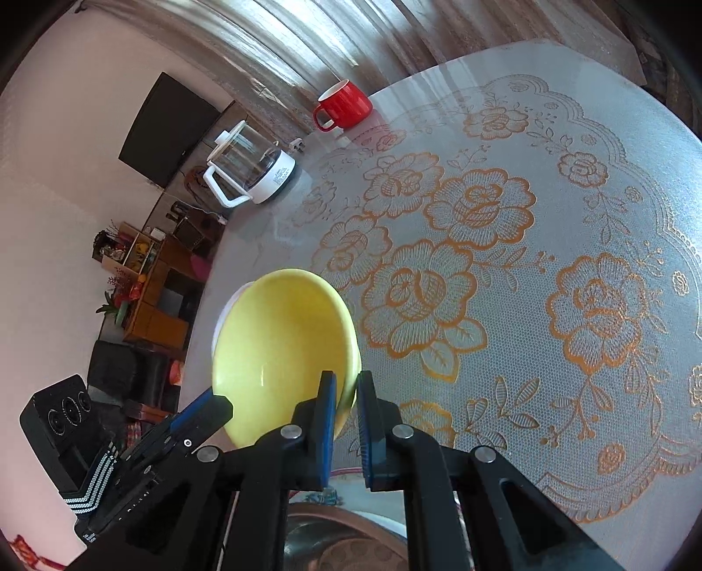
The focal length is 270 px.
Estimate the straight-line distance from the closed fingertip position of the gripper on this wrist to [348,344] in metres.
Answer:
0.02

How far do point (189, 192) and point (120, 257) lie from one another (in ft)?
4.07

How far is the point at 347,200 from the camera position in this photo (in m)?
0.35

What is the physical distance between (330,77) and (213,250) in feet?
5.48

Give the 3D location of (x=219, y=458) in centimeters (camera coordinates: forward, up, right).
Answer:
(6.5, -4.6, -3.8)

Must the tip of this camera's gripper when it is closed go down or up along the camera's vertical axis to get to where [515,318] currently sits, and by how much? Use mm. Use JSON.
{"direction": "up", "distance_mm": 28}

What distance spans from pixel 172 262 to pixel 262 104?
1934 millimetres

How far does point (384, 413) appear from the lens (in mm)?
91

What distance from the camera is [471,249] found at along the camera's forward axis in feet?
0.70

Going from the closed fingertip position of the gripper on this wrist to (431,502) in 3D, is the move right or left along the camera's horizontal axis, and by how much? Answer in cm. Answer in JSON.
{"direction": "right", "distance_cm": 2.0}

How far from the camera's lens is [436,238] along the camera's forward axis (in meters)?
0.24

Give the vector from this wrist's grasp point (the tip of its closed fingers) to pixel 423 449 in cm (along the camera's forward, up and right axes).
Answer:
(-5.8, -0.7, 2.3)

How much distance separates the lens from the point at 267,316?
186mm

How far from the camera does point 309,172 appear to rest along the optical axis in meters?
0.48

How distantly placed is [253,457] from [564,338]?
0.629 feet

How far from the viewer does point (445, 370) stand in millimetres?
187

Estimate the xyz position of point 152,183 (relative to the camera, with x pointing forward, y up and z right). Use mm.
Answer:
(1839, 1141, -1792)

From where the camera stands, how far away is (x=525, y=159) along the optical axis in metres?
0.20

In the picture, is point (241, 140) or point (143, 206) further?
point (143, 206)

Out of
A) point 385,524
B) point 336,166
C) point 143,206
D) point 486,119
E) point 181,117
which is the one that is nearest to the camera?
point 385,524

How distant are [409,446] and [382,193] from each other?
30.7cm

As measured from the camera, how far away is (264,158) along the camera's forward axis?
0.48 metres

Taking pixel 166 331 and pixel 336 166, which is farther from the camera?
pixel 166 331

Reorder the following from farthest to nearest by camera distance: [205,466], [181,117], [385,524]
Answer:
[181,117] → [385,524] → [205,466]

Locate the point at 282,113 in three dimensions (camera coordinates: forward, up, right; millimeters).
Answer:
(1391, 1243, -402)

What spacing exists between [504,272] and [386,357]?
0.395 feet

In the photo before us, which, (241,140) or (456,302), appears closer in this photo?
(456,302)
